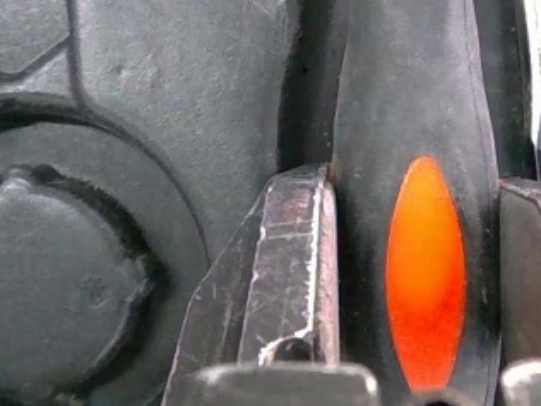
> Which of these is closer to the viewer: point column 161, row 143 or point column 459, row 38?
Point column 459, row 38
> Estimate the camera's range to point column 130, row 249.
About 10.8 cm
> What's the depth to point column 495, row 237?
About 8.4 cm
